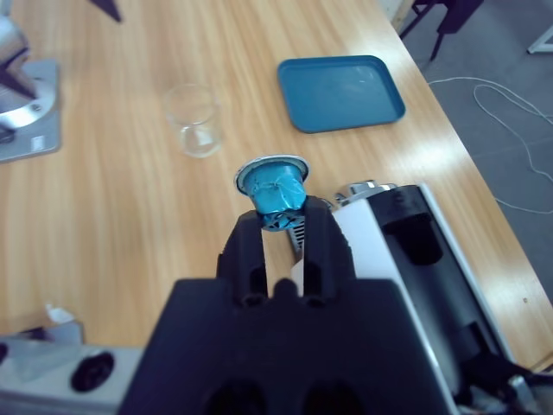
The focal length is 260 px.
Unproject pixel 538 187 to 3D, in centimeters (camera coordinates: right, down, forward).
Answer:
(156.9, -19.9, 153.8)

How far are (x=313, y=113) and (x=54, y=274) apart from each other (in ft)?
1.55

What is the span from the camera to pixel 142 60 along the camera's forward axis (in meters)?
0.47

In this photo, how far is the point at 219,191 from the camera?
0.41 m

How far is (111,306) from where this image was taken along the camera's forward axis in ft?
1.08

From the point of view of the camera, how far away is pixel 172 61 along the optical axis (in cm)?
47.5

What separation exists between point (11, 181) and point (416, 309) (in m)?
0.53

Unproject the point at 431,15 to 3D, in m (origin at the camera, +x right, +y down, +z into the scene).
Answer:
(1.162, -1.599, 1.969)

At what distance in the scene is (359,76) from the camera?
53.2 cm

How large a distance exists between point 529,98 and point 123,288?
8.840 ft

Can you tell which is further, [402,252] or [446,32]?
[446,32]

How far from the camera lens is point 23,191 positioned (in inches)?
14.18

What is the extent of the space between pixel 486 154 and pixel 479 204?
1443 millimetres

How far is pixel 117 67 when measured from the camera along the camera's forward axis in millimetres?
454

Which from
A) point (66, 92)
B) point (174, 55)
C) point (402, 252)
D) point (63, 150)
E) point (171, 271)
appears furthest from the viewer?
point (174, 55)

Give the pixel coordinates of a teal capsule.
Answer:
[275, 191]

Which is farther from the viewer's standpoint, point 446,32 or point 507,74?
point 507,74

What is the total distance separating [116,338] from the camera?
12.55 inches
